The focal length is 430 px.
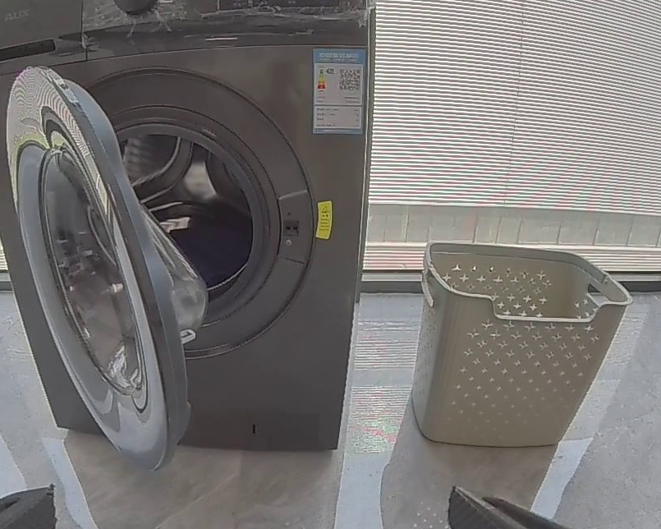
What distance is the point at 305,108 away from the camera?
54.0cm

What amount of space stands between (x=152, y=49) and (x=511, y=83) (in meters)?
1.174

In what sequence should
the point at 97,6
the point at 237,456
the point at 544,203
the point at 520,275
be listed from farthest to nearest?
the point at 544,203 > the point at 520,275 > the point at 237,456 > the point at 97,6

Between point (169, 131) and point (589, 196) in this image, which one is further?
point (589, 196)

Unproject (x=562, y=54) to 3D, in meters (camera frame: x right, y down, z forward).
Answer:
(0.776, -0.670, 1.261)

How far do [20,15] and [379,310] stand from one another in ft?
3.915

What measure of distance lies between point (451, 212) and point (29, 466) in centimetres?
141.0

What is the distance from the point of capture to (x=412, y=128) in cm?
131.8

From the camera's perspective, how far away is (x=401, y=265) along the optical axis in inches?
59.66

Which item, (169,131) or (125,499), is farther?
(125,499)

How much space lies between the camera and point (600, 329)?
0.728m

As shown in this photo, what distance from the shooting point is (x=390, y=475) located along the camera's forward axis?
0.769 meters

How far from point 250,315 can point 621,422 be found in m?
0.926

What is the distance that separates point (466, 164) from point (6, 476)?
4.975 ft

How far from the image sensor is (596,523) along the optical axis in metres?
0.663

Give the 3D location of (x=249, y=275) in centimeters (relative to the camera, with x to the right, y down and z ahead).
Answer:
(-12.2, 1.6, 63.6)

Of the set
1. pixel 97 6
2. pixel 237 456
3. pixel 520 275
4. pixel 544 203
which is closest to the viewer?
pixel 97 6

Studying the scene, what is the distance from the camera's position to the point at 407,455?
81.8 cm

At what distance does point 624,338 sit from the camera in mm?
1277

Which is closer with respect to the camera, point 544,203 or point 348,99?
point 348,99

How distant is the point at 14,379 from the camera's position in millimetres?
881

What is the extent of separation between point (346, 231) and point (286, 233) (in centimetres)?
8.6

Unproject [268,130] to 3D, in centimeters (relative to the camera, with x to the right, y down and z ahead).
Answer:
(-7.8, -17.9, 55.0)
